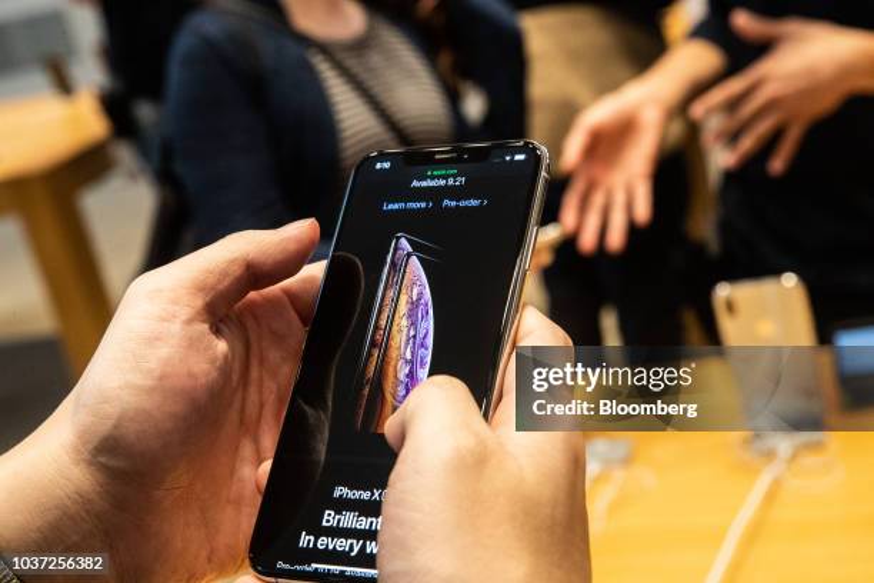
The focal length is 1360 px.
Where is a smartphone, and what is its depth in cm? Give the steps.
Location: (771, 350)
Edges: (751, 279), (793, 429)
Size in the image = √((793 − 751)² + (429 − 279)²) = 156 px
Physical size ≈ 12.9 cm
Depth = focal length × physical size / size in the image = 1360 × 12.9 / 156 = 112.5 cm
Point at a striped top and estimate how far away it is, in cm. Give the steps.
Location: (387, 87)
Edges: (343, 42), (423, 145)
Size in the image = √((423 − 343)² + (145 − 42)²) = 130 px
Physical size ≈ 16.5 cm
Depth = focal length × physical size / size in the image = 1360 × 16.5 / 130 = 172.6 cm
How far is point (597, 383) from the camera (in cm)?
98.7
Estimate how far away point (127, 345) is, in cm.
110.2
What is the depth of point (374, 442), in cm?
105.0
